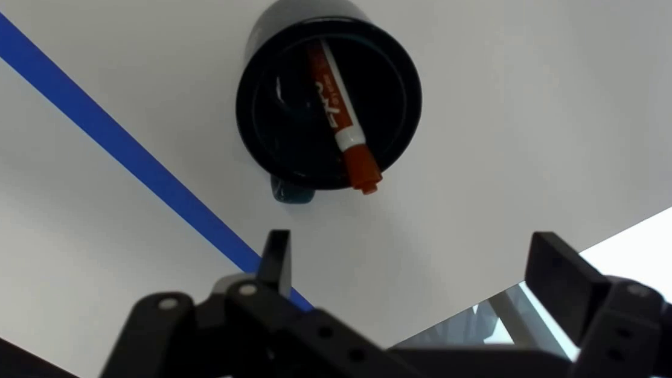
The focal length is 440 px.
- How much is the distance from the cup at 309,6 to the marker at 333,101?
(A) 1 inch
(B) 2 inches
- (B) 2 inches
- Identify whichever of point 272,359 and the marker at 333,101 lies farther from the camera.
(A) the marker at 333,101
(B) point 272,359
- (A) the marker at 333,101
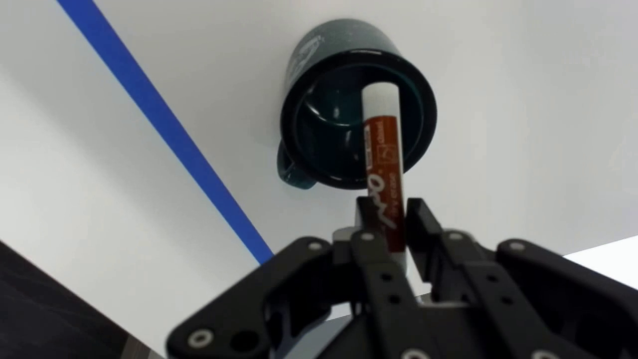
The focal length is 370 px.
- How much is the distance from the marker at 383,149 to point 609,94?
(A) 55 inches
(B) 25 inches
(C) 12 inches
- (C) 12 inches
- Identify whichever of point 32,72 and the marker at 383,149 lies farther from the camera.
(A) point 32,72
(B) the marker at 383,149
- (A) point 32,72
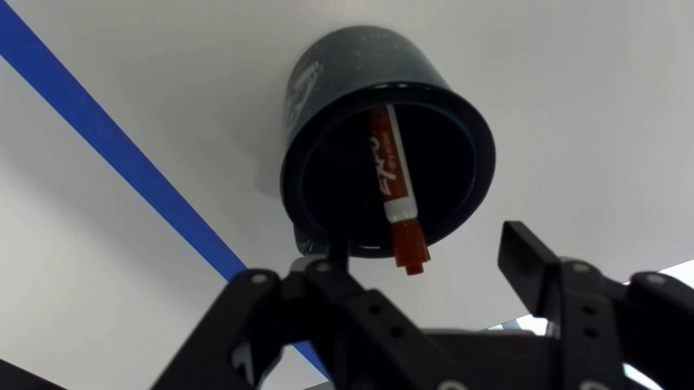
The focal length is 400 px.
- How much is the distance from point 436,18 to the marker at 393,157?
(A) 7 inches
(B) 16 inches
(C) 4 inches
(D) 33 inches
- (C) 4 inches
